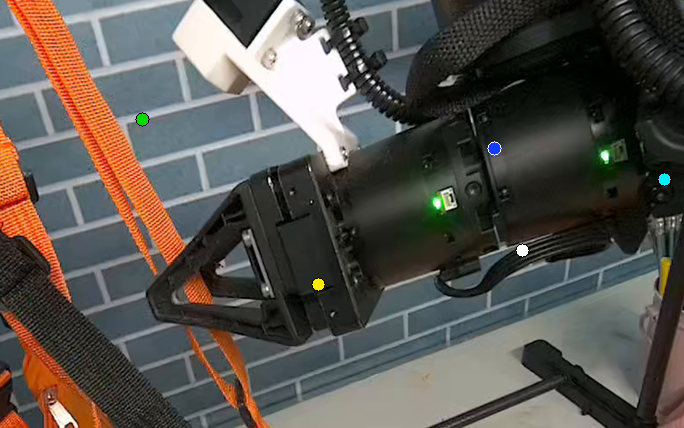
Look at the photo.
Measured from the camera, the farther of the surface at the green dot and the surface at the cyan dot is the surface at the green dot.
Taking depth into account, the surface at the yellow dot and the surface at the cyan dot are 11.7 cm apart.
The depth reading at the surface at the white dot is 22.1 cm.
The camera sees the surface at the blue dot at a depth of 20.2 cm.
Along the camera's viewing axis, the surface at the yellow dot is 21.7 cm out.
